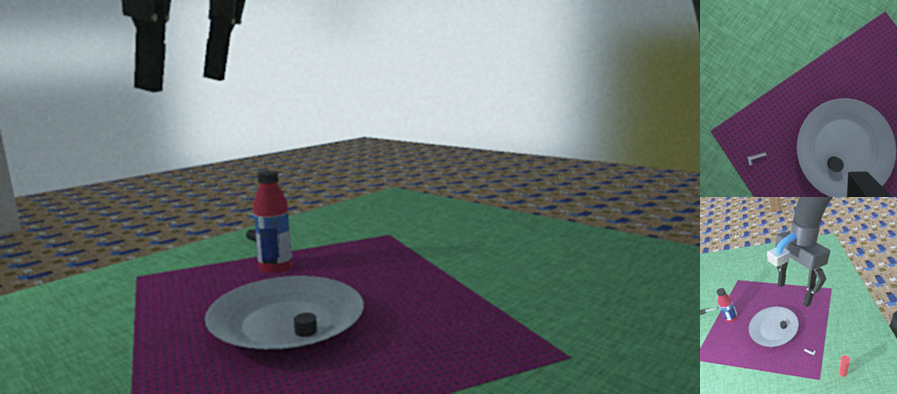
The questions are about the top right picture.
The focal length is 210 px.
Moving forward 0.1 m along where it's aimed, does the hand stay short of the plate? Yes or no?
Yes
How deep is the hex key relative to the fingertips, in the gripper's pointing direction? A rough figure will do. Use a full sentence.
The remaining forward travel before the fingers are even with the hex key is 0.27 m.
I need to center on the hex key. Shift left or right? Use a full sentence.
Compared with the jaws, the hex key is off to the left.
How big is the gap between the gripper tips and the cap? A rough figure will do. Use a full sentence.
From the end effector fingertips to the cap it is 0.30 m.
